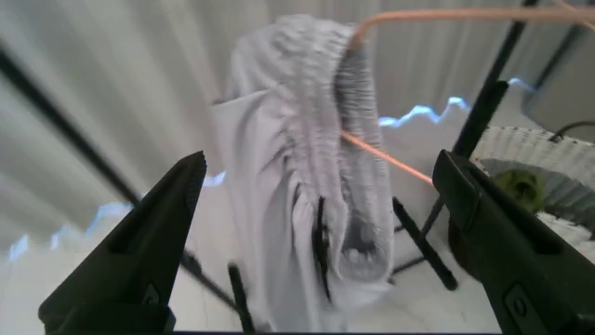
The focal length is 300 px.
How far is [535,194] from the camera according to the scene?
690 mm

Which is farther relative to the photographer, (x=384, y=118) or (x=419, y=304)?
(x=384, y=118)

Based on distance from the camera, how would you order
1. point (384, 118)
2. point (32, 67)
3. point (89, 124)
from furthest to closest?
point (384, 118) → point (89, 124) → point (32, 67)

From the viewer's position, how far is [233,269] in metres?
1.140

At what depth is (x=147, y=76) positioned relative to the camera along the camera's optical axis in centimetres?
100.8

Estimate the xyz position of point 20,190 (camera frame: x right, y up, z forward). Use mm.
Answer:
(-1045, -80, 1104)

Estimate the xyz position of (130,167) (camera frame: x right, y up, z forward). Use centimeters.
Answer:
(-68.0, 0.7, 120.0)

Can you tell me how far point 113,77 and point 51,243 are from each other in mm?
862

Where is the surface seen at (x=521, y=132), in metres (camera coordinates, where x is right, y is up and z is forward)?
(0.674, 0.110, 0.903)

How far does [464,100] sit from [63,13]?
171.1 centimetres

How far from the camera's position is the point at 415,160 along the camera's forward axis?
141.4 centimetres

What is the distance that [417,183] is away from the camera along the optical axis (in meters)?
1.341

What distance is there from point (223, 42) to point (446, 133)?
1139mm

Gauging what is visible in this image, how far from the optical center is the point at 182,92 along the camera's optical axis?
109.2 cm

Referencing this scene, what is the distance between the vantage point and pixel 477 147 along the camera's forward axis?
977mm

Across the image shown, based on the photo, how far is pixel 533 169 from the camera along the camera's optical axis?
3.223 feet

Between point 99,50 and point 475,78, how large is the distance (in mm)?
1590

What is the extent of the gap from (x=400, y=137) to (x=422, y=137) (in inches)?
4.27

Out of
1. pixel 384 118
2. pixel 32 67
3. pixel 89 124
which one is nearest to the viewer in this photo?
pixel 32 67

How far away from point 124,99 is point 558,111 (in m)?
1.859

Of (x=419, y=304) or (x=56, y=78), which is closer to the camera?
(x=56, y=78)

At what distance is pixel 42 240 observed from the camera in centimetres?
129.5

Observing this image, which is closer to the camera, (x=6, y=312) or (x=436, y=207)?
(x=436, y=207)
